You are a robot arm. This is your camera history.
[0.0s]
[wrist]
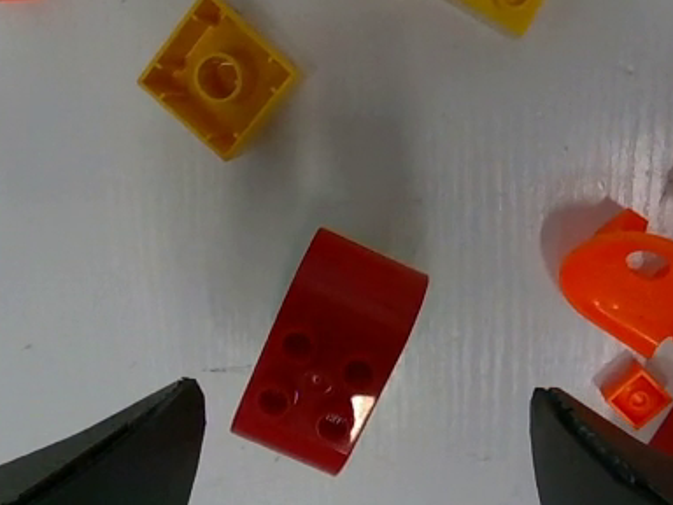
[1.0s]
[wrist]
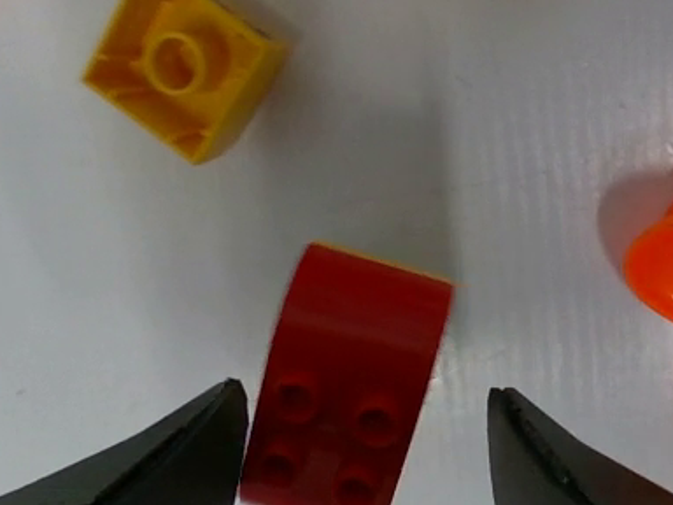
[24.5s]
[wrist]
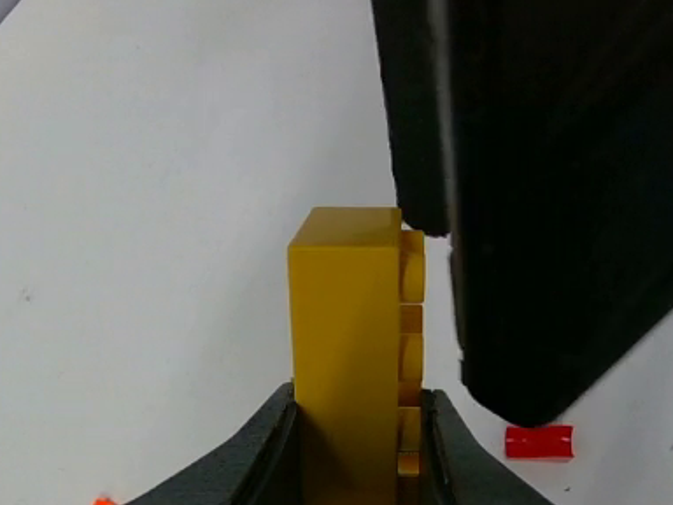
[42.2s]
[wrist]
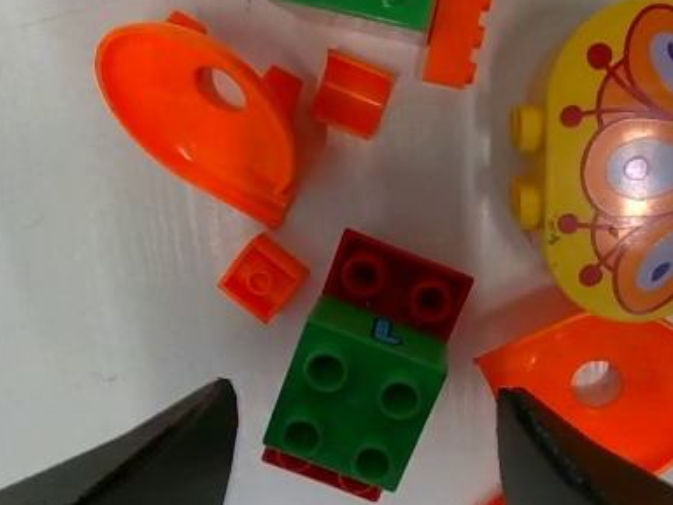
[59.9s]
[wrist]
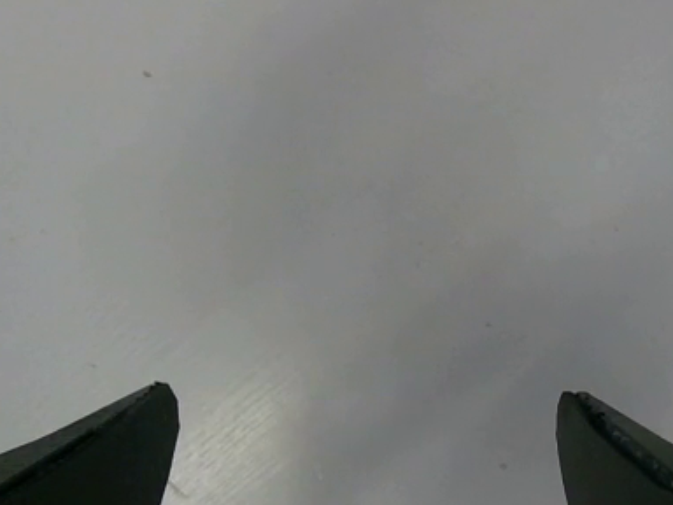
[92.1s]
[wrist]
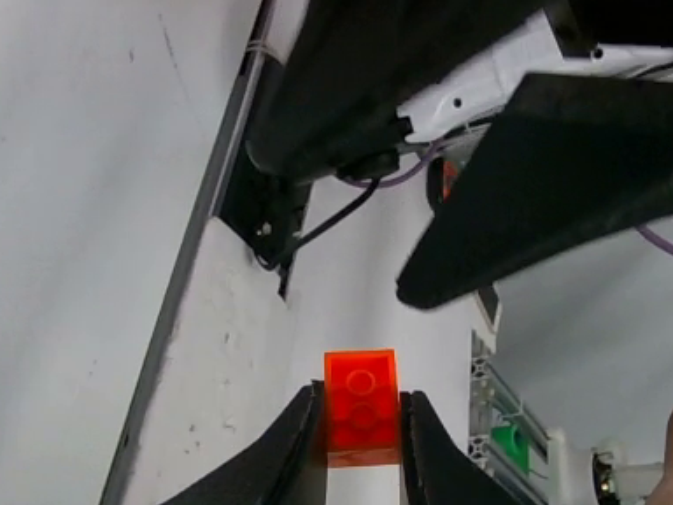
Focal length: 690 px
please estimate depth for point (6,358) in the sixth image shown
0.373 m from the camera.

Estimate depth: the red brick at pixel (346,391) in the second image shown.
The depth is 0.131 m.

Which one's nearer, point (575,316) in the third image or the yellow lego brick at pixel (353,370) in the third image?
I'd say point (575,316) in the third image.

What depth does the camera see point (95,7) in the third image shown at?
About 0.496 m.

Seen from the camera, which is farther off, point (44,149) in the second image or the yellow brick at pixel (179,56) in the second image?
The farther one is point (44,149) in the second image.

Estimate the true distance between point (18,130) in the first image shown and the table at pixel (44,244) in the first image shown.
Roughly 0.036 m.

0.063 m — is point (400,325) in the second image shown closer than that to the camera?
No.

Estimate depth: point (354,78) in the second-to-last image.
The depth is 0.370 m.

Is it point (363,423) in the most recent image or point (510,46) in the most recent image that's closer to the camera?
That's point (363,423) in the most recent image.

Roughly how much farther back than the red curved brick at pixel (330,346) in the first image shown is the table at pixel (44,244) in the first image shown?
About 0.065 m further away.

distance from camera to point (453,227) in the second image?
Looks like 0.176 m.

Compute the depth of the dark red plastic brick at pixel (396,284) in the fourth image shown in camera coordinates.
It's about 0.156 m away.

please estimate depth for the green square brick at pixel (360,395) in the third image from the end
It's about 0.142 m away.

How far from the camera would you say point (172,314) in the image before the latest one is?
0.345 m from the camera.

